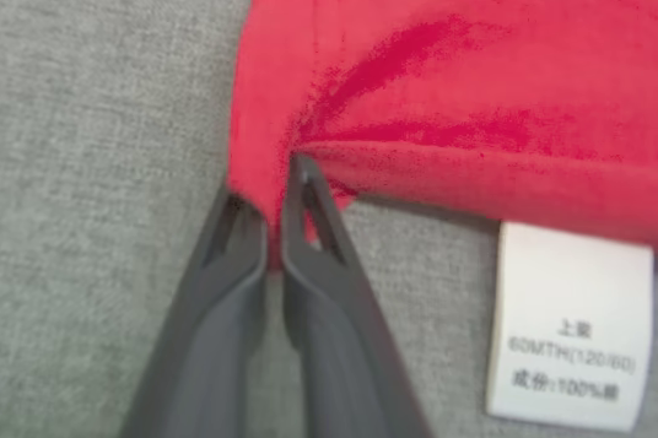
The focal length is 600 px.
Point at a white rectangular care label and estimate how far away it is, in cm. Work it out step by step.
Position in the image: (570, 326)
Edge pixels: (562, 426), (581, 235)
Span in pixels = √((581 - 562)² + (426 - 235)²) = 192 px
True span ≈ 3.2 cm
Depth = focal length · true span / span in pixels = 600 · 3.2 / 192 = 10.0 cm
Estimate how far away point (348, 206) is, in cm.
11.0
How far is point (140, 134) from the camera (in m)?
0.107
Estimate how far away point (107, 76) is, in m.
0.111
